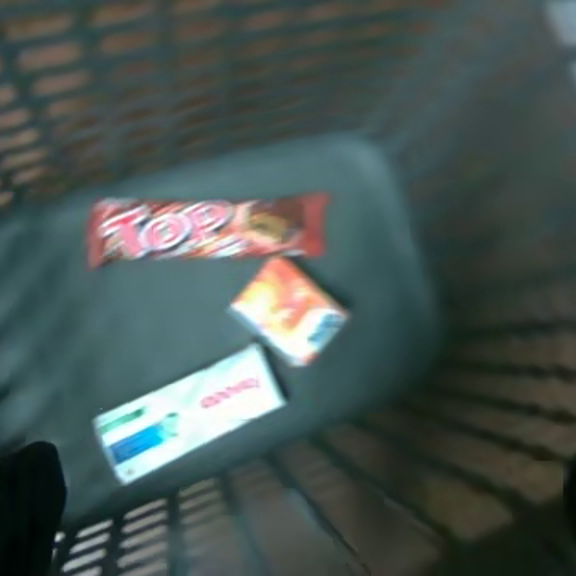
(1) Rotate this image 180 degrees: would the white-and-blue packet located at (188, 418) then appear higher than the red bar located at (208, 229)?
Solution: yes
(2) If a cloth were dragged sideways across the view toward the left, which would be the final one it met, the small orange packet located at (287, 312) or the white-and-blue packet located at (188, 418)?
Solution: the white-and-blue packet
